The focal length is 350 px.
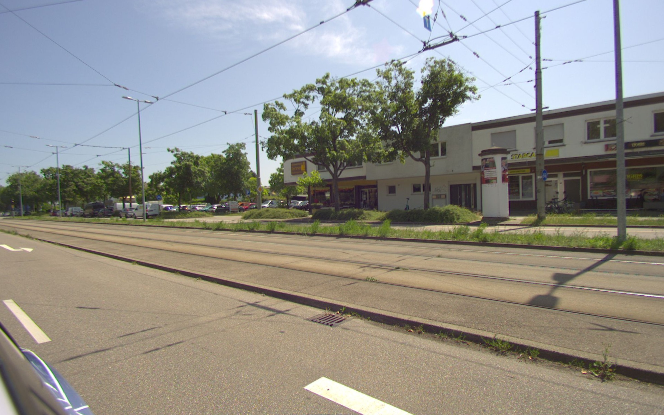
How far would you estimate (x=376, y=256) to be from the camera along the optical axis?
9046mm

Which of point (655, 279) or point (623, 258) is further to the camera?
point (623, 258)

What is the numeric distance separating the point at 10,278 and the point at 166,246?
565 centimetres

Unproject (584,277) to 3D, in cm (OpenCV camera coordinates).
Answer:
(442, 119, 590)

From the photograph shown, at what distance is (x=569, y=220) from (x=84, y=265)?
2081 centimetres

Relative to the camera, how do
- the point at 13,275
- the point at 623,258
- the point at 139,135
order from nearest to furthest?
the point at 623,258
the point at 13,275
the point at 139,135

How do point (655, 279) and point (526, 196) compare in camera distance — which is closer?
point (655, 279)

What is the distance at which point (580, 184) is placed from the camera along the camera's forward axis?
81.4 ft

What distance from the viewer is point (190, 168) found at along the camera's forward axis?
43260 millimetres

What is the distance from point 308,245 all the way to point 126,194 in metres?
57.2

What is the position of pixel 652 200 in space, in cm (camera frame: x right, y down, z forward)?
(1967, -37, 2084)

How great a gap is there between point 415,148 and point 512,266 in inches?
623

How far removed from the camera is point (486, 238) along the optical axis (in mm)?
10175

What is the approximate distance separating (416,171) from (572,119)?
11.4 m

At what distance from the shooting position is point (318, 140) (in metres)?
27.1

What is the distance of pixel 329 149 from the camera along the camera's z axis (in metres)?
30.2

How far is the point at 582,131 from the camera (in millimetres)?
22481

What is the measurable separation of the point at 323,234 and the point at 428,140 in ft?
36.8

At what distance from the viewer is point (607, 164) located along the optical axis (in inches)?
917

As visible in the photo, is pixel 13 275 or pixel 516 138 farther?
pixel 516 138

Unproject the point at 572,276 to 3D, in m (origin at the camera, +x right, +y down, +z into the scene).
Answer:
(4.31, 1.20, 6.07)

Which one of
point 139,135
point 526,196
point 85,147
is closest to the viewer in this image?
point 85,147

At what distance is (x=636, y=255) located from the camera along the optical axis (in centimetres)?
770
